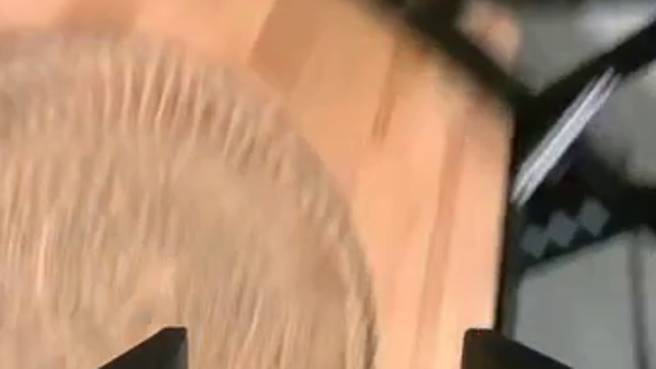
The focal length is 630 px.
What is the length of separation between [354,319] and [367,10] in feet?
1.251

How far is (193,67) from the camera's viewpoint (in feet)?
1.724

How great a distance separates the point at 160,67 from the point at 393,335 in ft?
0.974

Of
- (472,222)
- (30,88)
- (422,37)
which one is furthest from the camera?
(422,37)

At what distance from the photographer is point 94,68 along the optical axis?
457 mm

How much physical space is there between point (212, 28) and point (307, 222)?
193mm

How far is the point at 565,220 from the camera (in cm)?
89.4

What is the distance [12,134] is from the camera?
39.2 cm

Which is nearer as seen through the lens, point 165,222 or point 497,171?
point 165,222

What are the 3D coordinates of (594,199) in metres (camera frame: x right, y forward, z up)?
(0.344, 0.869, -0.022)

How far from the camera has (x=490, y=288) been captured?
2.187 feet

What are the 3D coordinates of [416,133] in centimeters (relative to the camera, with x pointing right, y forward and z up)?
(9.2, 70.0, 5.4)

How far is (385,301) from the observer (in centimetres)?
55.5

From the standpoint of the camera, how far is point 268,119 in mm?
560

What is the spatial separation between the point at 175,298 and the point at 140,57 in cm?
19.7

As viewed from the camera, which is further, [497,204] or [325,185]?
[497,204]

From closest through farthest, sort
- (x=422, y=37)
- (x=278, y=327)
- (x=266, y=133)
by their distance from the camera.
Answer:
(x=278, y=327)
(x=266, y=133)
(x=422, y=37)

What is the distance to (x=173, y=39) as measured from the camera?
0.527m

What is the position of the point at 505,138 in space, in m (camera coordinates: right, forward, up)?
(0.216, 0.819, 0.054)

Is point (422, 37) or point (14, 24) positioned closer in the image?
point (14, 24)

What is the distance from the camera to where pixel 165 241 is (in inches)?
17.02

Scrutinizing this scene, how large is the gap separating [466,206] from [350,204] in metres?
0.176

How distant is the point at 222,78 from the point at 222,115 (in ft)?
0.131
